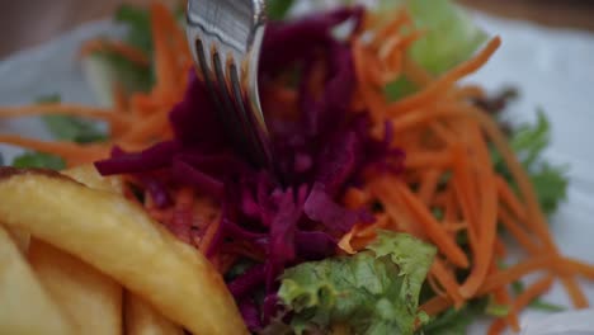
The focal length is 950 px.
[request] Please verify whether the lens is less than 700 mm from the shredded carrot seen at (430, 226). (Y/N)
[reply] Y
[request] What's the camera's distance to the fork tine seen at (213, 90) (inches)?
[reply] 10.5 in
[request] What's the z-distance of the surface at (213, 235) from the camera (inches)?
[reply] 10.4 in
